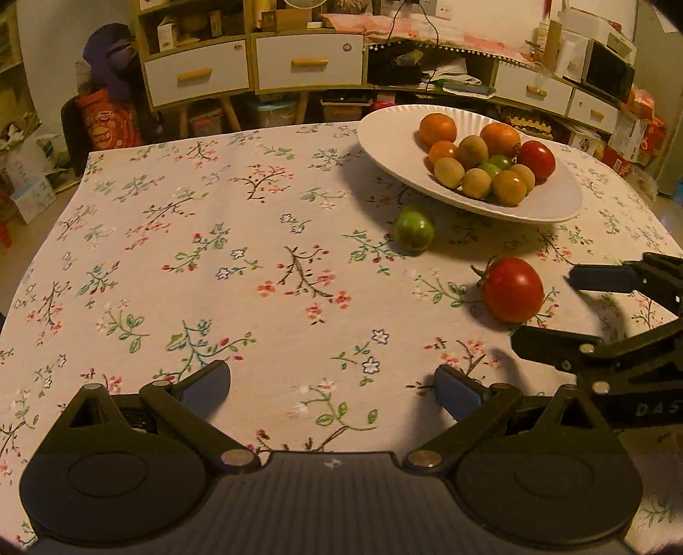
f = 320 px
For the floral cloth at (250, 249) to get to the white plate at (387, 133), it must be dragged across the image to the right.
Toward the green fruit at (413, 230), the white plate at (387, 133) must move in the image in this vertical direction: down.
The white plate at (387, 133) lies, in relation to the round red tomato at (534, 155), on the left side of it in the image.
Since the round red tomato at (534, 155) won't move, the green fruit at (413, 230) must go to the right in the image to meet it.
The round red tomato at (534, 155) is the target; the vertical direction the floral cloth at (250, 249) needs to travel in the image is up.
